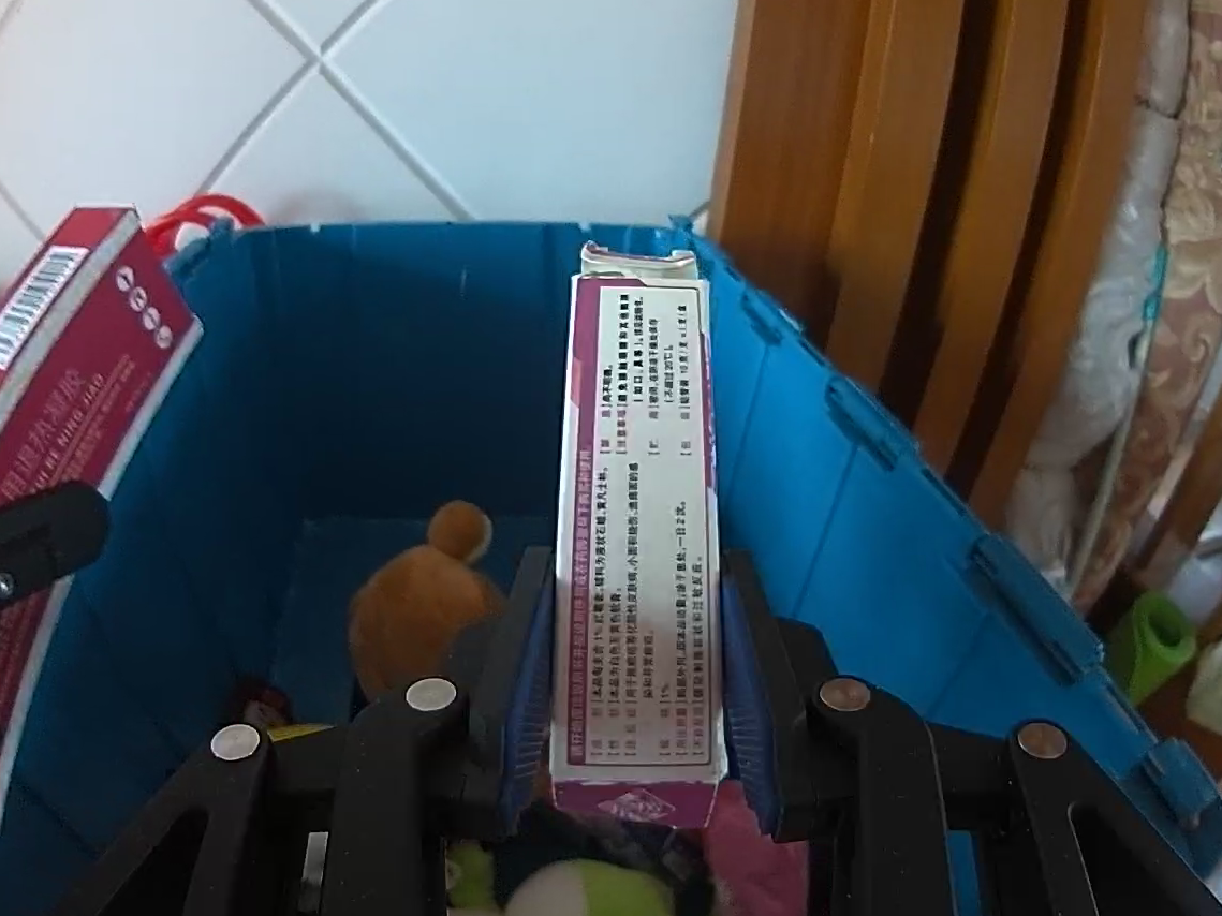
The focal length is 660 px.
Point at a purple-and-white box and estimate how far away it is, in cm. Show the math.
Pixel: (636, 511)
Opposite edges: (556, 527), (718, 532)
Apparent size = sqrt((718 - 556)^2 + (532 - 527)^2) = 162 px
Physical size: about 2.8 cm
Depth = focal length * physical size / apparent size = 660 * 2.8 / 162 = 11.4 cm
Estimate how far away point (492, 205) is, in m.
0.686
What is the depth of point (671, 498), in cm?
11.7
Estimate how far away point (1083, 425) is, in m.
0.746
